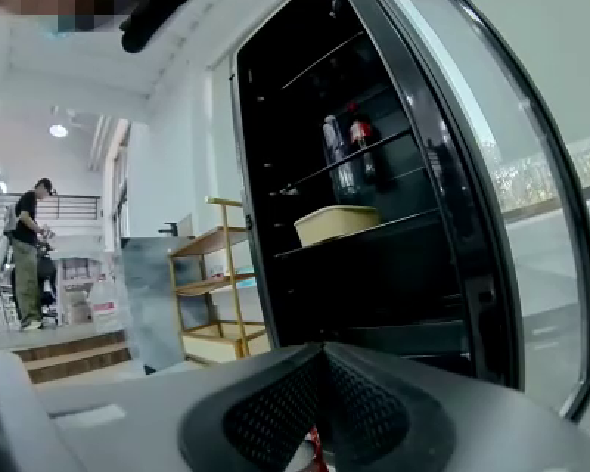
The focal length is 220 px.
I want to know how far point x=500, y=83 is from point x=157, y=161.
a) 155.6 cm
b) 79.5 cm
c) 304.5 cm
c

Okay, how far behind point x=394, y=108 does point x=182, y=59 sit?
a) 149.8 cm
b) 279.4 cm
a

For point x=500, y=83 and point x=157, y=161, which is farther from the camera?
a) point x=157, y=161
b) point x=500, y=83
a

